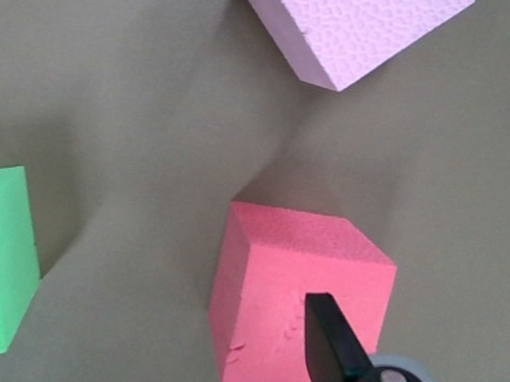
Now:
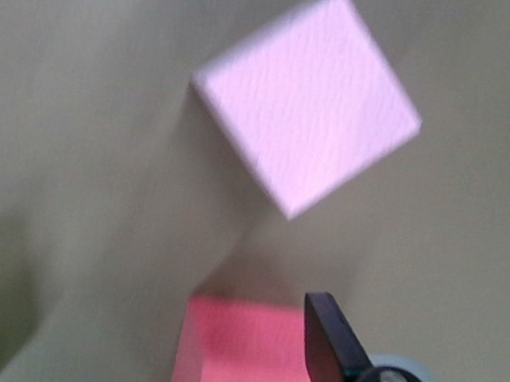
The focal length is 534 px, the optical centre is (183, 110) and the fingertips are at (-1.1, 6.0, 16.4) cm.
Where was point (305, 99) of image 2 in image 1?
out of view
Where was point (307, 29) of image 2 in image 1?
out of view
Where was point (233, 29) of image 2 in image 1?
out of view
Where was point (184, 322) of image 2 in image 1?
[227, 226]
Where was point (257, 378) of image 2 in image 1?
[301, 273]
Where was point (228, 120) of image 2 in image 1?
out of view
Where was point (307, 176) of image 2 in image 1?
[356, 52]
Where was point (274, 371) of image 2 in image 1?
[319, 265]
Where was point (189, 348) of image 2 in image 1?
[231, 250]
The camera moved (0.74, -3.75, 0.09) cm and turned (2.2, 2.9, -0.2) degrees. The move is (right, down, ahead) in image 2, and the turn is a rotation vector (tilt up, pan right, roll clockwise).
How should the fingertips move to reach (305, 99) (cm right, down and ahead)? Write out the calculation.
In image 1: out of view, so can't triangulate
Depth ~ 19.4 cm
Right of the camera = (x - centre x) * depth / focal length = (305 - 183) * 19.4 / 534 = 4.4 cm
Down from the camera = (y - centre y) * depth / focal length = (99 - 110) * 19.4 / 534 = -0.4 cm
From the fingertips = (right, down, depth) - fingertips = (4.4, -0.4, 19.4) - (-1.1, 6.0, 16.4) = (5.5, -6.4, 3.0) cm
Between the fingers? no
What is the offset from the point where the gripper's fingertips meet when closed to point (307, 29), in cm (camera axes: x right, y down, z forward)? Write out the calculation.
In image 1: out of view, so can't triangulate
Depth ~ 19.1 cm
Right of the camera = (x - centre x) * depth / focal length = (307 - 183) * 19.1 / 534 = 4.4 cm
Down from the camera = (y - centre y) * depth / focal length = (29 - 110) * 19.1 / 534 = -2.9 cm
From the fingertips = (right, down, depth) - fingertips = (4.4, -2.9, 19.1) - (-1.1, 6.0, 16.4) = (5.5, -8.9, 2.7) cm
Between the fingers? no
